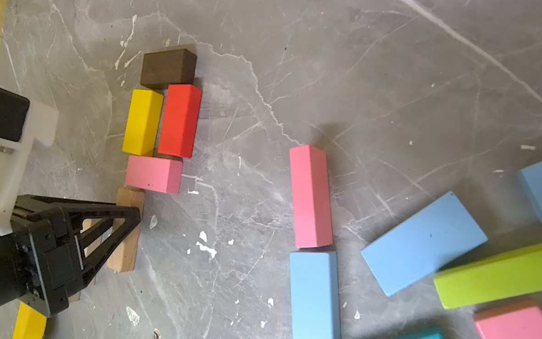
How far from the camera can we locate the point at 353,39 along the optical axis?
22.2 cm

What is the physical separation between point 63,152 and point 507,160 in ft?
1.507

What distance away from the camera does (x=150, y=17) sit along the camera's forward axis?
0.343 metres

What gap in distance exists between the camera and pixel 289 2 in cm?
25.4

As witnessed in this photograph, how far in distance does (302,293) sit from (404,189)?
0.296 ft

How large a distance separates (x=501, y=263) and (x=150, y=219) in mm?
279

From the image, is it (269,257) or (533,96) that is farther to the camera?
(269,257)

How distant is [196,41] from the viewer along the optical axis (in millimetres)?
303

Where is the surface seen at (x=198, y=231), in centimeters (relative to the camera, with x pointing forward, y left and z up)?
(27.1, 6.3, -5.1)

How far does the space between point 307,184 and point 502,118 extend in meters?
0.113

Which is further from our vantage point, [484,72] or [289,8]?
[289,8]

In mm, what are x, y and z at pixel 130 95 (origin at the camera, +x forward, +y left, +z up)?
(345, 154, 75)

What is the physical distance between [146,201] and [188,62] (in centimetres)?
13.3

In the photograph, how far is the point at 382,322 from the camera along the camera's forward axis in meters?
0.188

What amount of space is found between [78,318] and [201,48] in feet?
1.003

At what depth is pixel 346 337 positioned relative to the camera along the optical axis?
197 millimetres

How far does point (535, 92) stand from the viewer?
0.166m

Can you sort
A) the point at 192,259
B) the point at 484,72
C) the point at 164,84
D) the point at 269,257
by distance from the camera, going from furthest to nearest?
the point at 164,84, the point at 192,259, the point at 269,257, the point at 484,72

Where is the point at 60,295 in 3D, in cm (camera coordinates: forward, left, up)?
(21.7, 14.9, -8.4)

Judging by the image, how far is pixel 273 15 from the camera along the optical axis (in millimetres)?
260

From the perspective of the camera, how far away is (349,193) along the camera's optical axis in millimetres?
209

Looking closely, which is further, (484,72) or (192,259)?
(192,259)

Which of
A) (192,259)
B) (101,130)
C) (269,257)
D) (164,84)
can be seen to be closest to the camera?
(269,257)
